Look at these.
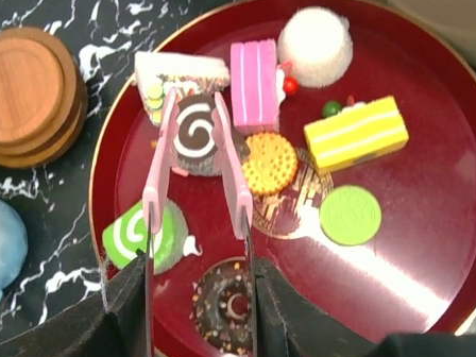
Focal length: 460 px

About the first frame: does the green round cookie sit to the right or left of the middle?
right
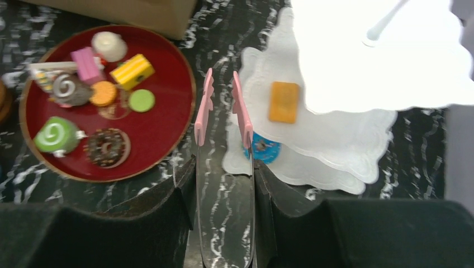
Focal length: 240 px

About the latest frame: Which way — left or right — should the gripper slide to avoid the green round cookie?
right
